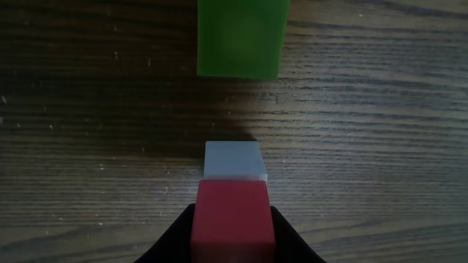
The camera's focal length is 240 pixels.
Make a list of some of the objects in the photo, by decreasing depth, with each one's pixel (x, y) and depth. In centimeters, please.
white block: [224, 160]; 10.2 cm
green block: [237, 38]; 6.6 cm

